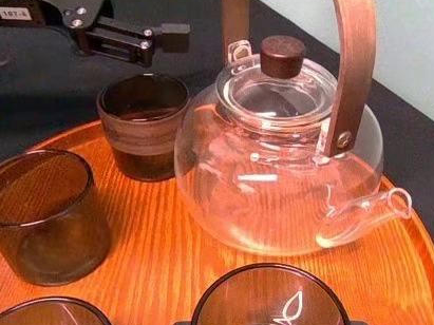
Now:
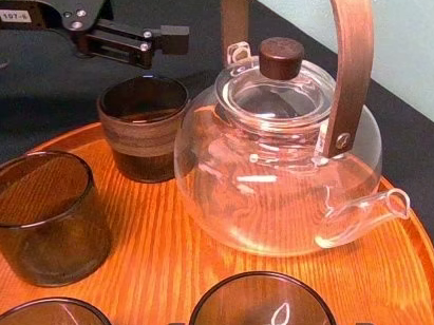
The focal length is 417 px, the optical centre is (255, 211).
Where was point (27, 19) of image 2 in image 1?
[27, 17]
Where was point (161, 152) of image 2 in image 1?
[161, 151]
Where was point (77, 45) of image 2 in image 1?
[77, 43]
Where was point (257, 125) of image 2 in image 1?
[257, 123]
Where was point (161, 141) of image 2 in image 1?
[161, 140]
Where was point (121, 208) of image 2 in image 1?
[121, 207]
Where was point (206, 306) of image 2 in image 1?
[208, 303]
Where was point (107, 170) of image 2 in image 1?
[106, 168]
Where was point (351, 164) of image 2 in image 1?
[352, 163]
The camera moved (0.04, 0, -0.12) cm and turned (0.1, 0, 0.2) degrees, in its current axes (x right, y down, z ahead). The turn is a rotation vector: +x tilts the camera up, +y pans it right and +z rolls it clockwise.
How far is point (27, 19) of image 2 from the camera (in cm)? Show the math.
In image 1: (27, 17)
Lens distortion: small
With the camera's turn undone = (27, 17) rotated by (-0.1, 0, -0.2) degrees = (27, 19)
Shift in x = 27 - 27 = 0 px, too small to triangulate
Estimated depth: about 27.4 cm
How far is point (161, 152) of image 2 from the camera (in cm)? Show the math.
In image 1: (161, 151)
Lens distortion: small
With the camera's turn undone = (161, 151) rotated by (-0.1, 0, -0.2) degrees = (161, 152)
Shift in x = 161 - 161 = 0 px, too small to triangulate
Estimated depth: about 31.0 cm
